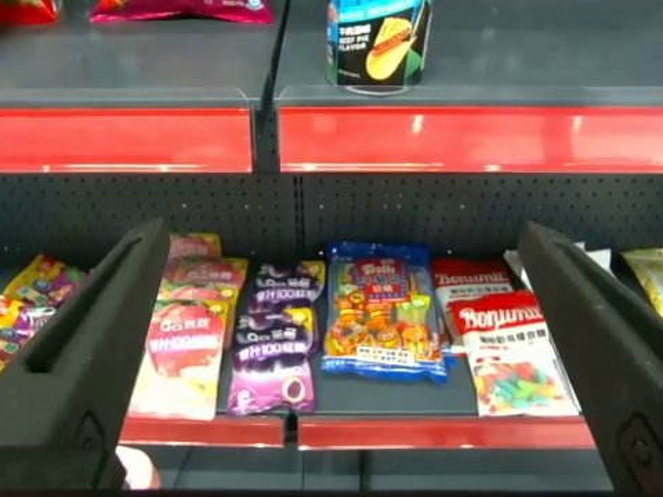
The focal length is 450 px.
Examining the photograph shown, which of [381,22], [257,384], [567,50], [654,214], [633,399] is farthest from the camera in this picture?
[654,214]

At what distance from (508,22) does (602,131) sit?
16.8 cm

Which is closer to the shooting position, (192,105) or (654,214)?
(192,105)

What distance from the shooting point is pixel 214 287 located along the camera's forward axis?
670 mm

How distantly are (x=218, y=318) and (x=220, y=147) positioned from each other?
0.378 metres

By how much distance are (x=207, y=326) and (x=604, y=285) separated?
1.843ft

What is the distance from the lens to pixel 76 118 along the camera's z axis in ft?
0.913

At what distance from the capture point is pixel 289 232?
28.72 inches

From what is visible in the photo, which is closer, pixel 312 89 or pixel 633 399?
pixel 633 399

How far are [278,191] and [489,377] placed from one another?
15.41 inches

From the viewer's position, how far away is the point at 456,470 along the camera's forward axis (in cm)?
89.4

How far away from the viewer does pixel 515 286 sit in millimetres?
694

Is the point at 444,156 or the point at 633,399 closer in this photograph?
the point at 633,399

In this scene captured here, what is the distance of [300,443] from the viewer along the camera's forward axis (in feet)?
1.852

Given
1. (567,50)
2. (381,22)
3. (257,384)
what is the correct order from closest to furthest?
(381,22) < (567,50) < (257,384)

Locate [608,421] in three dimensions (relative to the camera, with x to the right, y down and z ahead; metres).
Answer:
(0.058, 0.036, 0.095)

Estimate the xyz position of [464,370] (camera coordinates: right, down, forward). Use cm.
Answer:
(17.8, 16.5, 60.6)

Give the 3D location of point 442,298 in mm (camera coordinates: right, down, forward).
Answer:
(165, 76, 673)

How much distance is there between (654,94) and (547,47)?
90mm

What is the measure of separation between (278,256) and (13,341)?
0.407 meters

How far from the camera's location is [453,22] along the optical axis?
0.400 metres

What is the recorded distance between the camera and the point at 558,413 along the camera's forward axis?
1.848 ft

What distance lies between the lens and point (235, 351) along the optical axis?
1.989ft
